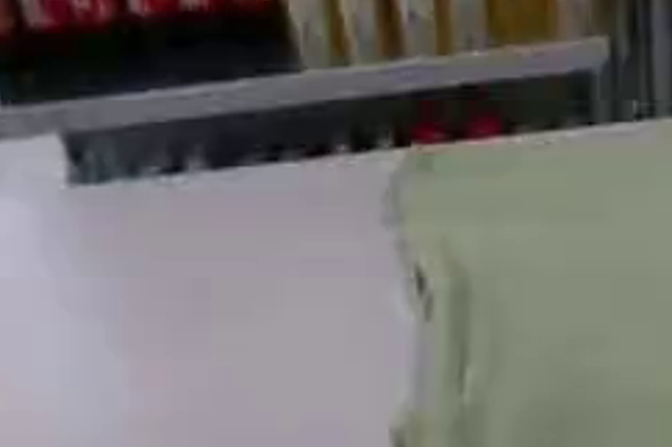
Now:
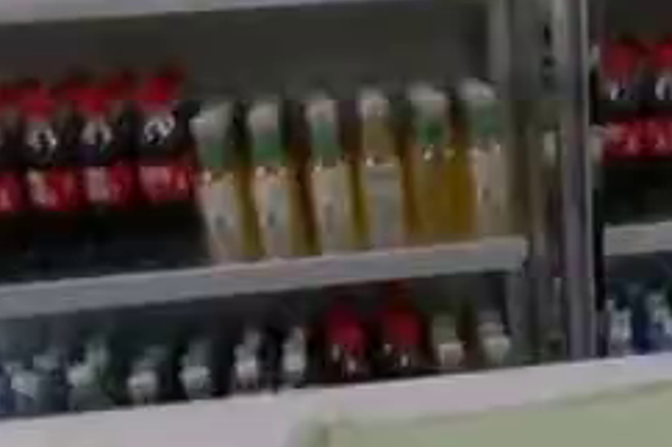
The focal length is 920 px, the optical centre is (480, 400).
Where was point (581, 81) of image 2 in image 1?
out of view
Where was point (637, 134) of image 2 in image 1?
out of view
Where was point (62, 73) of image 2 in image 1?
out of view
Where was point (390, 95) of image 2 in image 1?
out of view
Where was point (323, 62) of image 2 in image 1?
out of view
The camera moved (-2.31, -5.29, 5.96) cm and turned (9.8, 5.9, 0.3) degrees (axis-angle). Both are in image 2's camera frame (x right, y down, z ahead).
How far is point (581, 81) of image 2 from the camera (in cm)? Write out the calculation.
Match in image 1: out of view, so can't triangulate
Depth ≈ 112.0 cm
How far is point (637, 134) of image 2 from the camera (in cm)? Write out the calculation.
Match in image 1: out of view, so can't triangulate
Depth ≈ 126.5 cm
